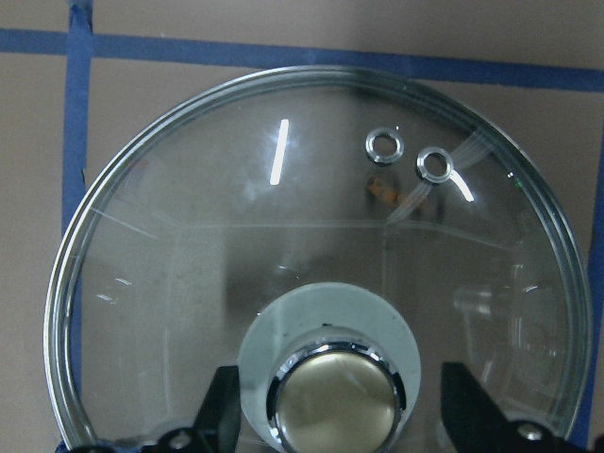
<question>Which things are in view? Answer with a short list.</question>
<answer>glass lid with a knob, blue tape, black gripper fingers</answer>
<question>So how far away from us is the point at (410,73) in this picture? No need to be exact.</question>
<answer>The camera is 194 mm from the point at (410,73).</answer>
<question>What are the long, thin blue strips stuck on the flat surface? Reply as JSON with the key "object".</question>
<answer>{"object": "tape"}</answer>
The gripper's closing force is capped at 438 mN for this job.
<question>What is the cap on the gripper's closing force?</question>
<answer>The closing force is capped at 438 mN.</answer>
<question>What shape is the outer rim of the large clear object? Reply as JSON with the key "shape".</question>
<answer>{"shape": "round"}</answer>
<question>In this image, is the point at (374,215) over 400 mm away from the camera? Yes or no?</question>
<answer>no</answer>
